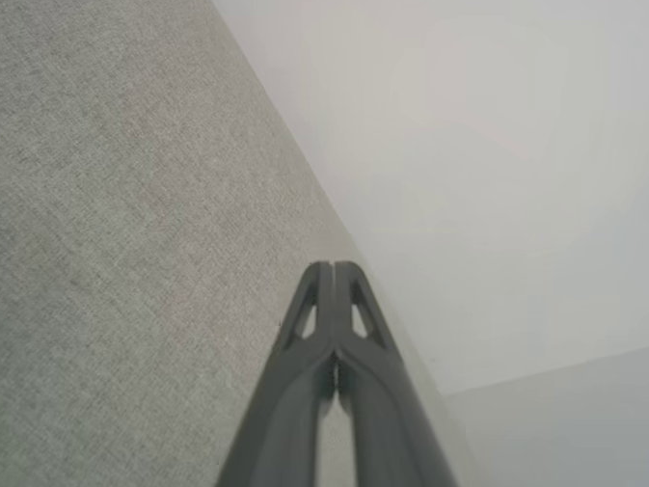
[request] If you measured straight from point (514,123) to point (72,154) with a ruler, what would you get?
[reply] 0.526 meters
[request] What depth does the camera see point (514,123) at?
[reply] 0.577 meters
[request] Looking at this photo, is point (219,332) farther from the camera than point (6,246)? True or false?
[reply] true
[request] how far past point (72,154) is point (572,175), depth-wise
[reply] 0.406 meters
[request] Find the distance between point (5,103) and point (572,175).
[reply] 0.621 meters
[request] Is point (227,365) nearer the camera than point (5,103) is? True or false?
[reply] false
